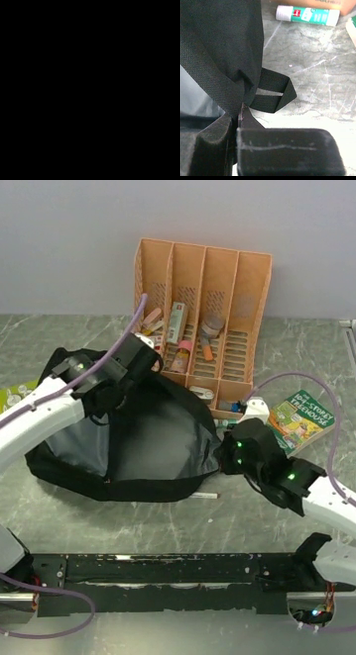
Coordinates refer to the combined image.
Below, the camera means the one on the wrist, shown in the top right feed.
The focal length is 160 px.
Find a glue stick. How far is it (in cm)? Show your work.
Location: (308, 15)
Endpoints: (276, 13), (338, 18)
Apparent size = sqrt((338 - 276)^2 + (18 - 13)^2) = 62 px
True size ≈ 8.0 cm
Depth = focal length * true size / apparent size = 160 * 8.0 / 62 = 20.6 cm
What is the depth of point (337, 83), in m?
0.215
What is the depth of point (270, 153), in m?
0.031
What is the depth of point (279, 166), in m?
0.030
